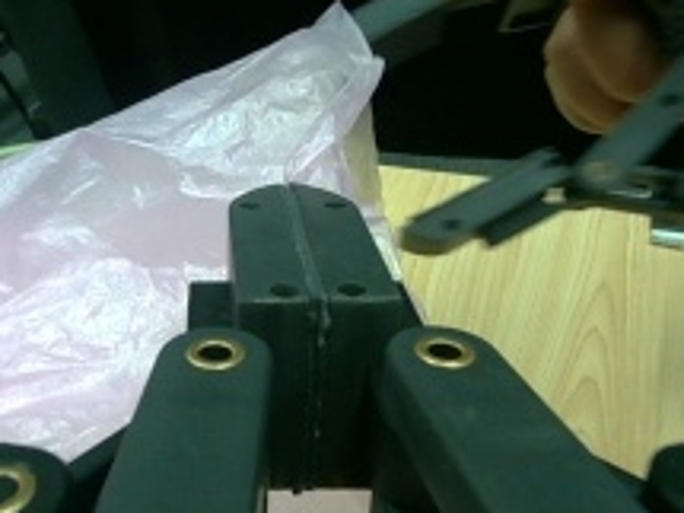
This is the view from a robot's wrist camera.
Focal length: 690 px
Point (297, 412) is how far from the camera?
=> 85 millimeters
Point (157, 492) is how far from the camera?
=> 55 millimeters
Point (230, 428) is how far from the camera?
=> 63 millimeters
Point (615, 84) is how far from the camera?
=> 222 millimeters
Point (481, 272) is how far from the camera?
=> 491 millimeters
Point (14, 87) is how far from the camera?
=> 1991 millimeters
